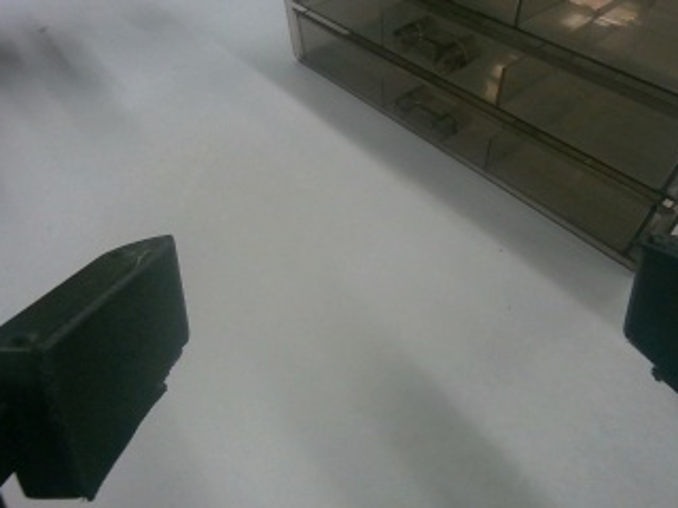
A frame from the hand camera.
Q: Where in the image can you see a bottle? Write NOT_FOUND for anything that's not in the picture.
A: NOT_FOUND
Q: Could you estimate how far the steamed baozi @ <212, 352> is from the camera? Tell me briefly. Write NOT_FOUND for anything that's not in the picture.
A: NOT_FOUND
